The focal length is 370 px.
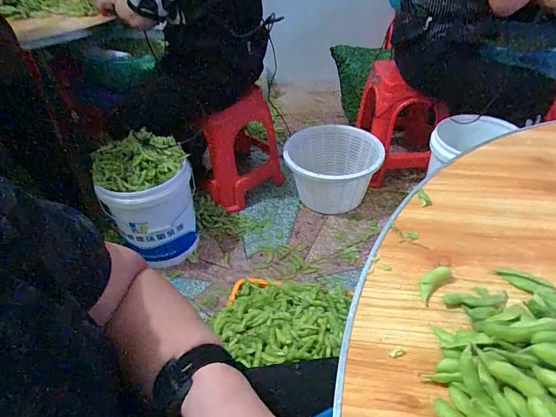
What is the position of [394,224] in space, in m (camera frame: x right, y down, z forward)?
(0.139, 0.019, 0.446)

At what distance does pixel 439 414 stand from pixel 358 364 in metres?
0.069

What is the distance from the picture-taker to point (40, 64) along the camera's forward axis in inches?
48.17

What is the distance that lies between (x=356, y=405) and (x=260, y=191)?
4.261 ft

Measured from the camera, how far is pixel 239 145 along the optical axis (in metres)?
1.671

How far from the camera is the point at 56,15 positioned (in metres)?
1.282

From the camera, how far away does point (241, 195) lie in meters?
1.534

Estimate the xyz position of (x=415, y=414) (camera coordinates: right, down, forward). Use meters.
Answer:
(0.106, 0.159, 0.288)

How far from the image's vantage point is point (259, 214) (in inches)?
59.88

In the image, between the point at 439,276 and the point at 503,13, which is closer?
the point at 439,276

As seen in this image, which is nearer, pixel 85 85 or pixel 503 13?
pixel 503 13

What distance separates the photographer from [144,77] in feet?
4.278

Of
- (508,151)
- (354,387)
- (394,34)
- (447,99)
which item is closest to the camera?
(354,387)

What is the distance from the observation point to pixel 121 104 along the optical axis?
1342 mm

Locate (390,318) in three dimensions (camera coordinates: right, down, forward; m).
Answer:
(0.107, 0.104, 0.353)

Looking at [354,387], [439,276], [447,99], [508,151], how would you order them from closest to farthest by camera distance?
[354,387]
[439,276]
[508,151]
[447,99]

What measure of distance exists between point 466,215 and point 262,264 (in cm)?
92.3

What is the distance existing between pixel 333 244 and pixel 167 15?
948 millimetres

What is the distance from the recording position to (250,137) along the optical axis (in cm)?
174.3

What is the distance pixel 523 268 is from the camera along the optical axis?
388mm

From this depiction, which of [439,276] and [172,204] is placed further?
[172,204]

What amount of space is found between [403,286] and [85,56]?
136.9cm

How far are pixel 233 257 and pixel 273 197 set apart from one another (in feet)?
1.150
